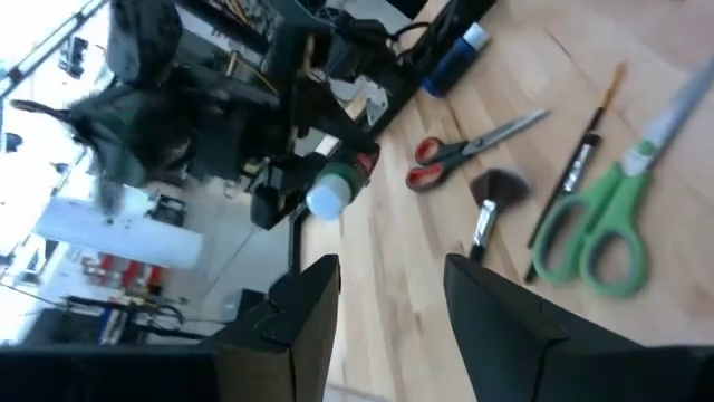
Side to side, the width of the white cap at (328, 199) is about 3.2 cm.
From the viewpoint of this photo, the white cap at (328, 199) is 25.1 cm away.
